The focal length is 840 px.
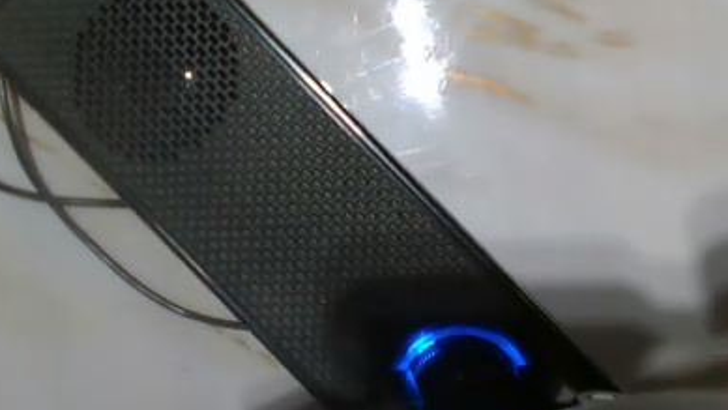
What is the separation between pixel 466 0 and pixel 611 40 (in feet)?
0.156

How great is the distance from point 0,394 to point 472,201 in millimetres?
171

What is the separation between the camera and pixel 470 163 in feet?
0.909

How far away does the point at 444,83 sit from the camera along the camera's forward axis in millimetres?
276

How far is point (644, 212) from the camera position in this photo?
0.276 m

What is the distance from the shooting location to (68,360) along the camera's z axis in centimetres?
28.0

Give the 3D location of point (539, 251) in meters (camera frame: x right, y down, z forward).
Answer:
(0.057, 0.015, 0.277)

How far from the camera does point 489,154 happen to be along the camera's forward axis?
0.277m

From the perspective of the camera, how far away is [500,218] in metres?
0.277

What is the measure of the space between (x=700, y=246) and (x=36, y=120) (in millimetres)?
220

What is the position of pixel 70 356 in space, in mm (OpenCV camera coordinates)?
(-99, 51, 280)

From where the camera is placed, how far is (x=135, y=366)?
28.0cm

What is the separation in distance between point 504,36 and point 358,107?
0.052 m

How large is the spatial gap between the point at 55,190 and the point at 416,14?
5.23 inches

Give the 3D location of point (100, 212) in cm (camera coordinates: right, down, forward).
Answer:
(-8.8, 0.2, 27.8)

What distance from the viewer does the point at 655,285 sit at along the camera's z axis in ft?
0.909

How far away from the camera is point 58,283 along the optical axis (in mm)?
280

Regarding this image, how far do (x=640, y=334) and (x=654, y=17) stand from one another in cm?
10.1
